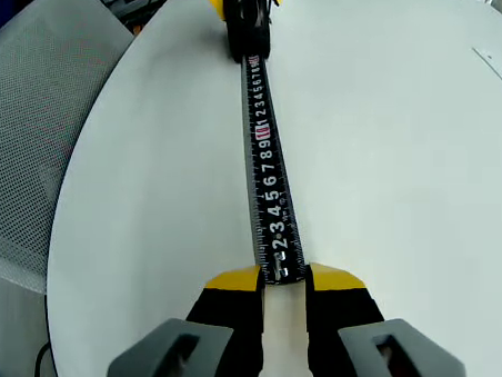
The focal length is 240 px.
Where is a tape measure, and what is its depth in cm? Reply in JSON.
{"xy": [275, 234], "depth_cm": 12.4}
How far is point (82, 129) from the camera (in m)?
0.21
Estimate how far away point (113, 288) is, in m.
0.12
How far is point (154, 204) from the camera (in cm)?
15.7
